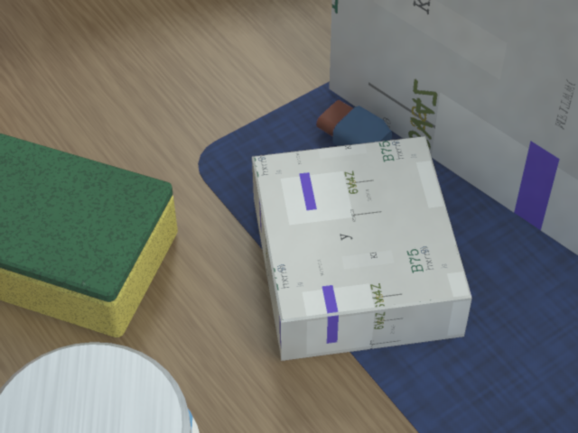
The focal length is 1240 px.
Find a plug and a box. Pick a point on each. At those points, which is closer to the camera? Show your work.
Plug: at (352, 125), depth: about 51.6 cm
Box: at (358, 248), depth: about 45.8 cm
Comparison: 45.8 < 51.6
Answer: box
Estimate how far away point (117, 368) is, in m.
0.343
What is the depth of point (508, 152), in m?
0.480
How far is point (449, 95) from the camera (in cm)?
48.5
